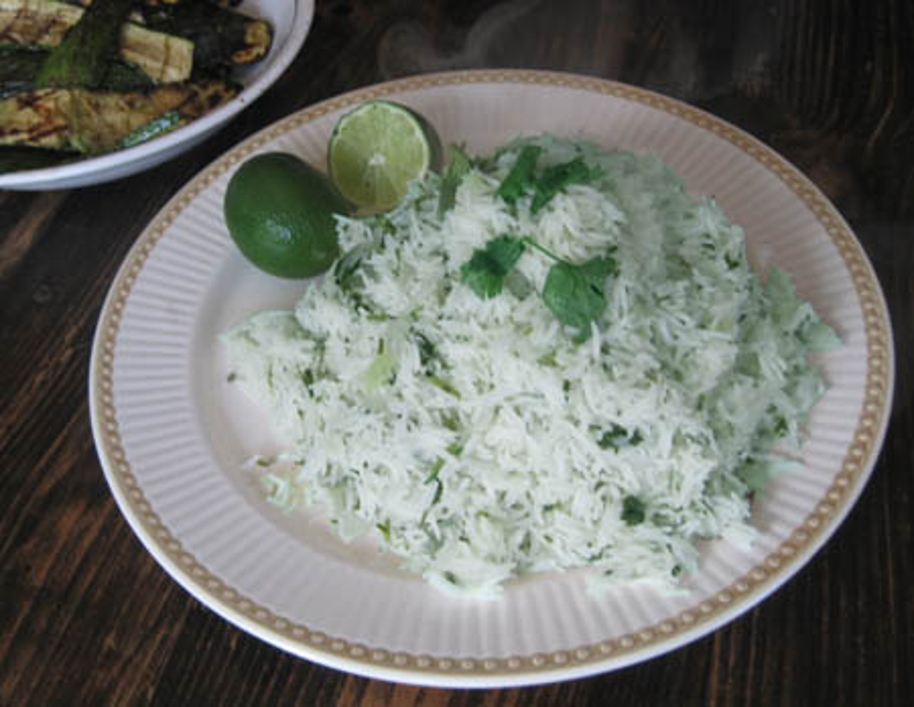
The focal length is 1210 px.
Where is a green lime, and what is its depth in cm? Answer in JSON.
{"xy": [283, 216], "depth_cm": 44.2}
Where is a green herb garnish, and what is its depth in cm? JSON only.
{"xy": [557, 289], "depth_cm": 36.4}
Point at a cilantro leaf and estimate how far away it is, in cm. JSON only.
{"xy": [577, 293], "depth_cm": 36.2}
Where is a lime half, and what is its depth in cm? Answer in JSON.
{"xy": [380, 153], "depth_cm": 47.7}
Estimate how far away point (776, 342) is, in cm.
40.5
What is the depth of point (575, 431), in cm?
37.4
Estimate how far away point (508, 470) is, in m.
0.385
